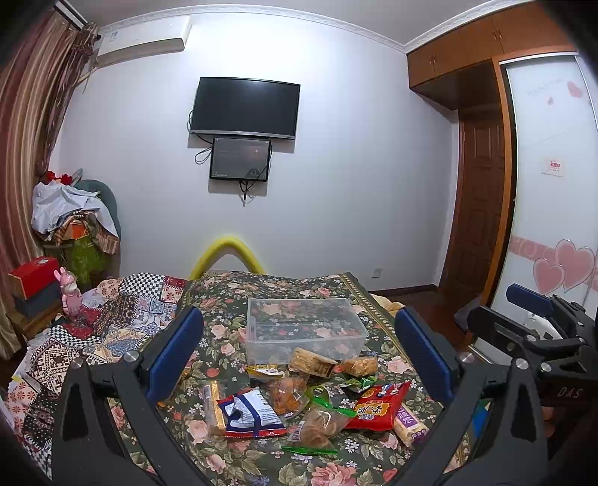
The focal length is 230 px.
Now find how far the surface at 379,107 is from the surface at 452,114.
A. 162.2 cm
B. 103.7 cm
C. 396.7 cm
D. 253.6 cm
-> B.
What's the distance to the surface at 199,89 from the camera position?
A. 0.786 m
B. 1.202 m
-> B.
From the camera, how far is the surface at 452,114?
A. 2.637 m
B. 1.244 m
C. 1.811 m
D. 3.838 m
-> C.
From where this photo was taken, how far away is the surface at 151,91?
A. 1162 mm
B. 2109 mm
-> A.
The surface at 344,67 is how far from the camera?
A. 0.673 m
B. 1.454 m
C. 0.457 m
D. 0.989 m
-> B.
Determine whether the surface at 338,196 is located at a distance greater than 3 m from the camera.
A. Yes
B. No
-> B.
